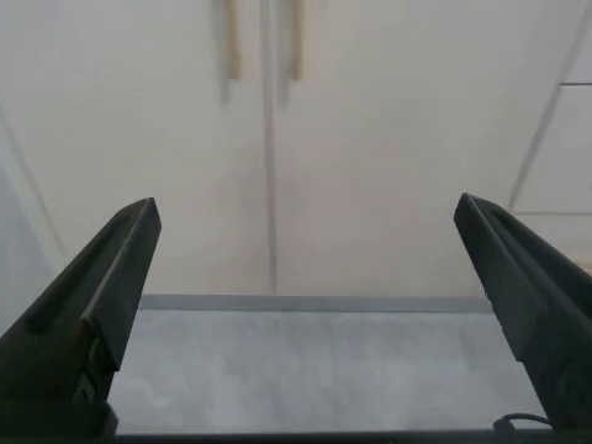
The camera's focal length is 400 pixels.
### Is the distance from the camera to the spot at (542, 46) smaller than the distance from the camera to the spot at (468, 381)? Return a boolean.
true

### Is the distance from the camera to the double cabinet doors at (262, 136) smaller than the distance from the camera to the spot at (363, 359)? Return a boolean.
true

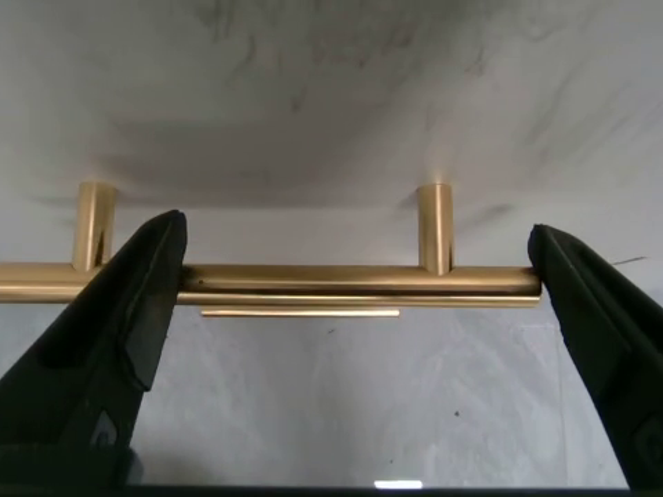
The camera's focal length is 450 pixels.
### Is the distance from the camera to the spot at (247, 355) smaller than the distance from the camera to the spot at (131, 145)? Return a boolean.
false

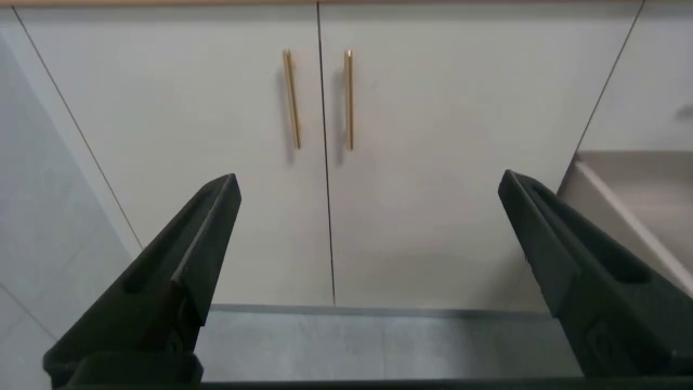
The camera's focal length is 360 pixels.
### Is the distance from the camera to the spot at (103, 63) smaller than the distance from the camera to the spot at (152, 187)? Return a boolean.
true

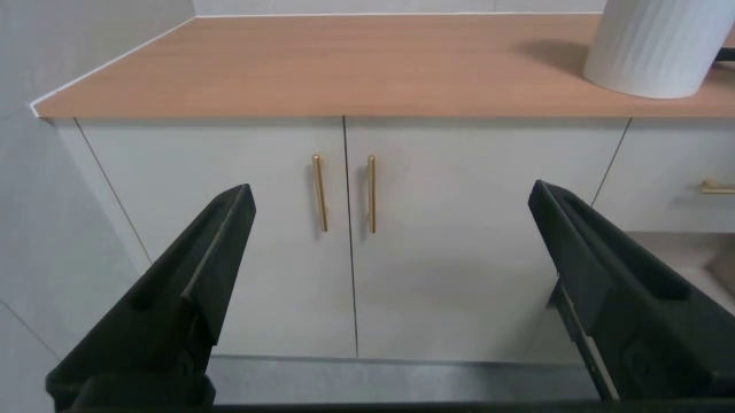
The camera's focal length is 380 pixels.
### Is the distance from the camera to the cabinet doors at (343, 230) smaller than the distance from the camera to the spot at (317, 36)? Return a boolean.
true

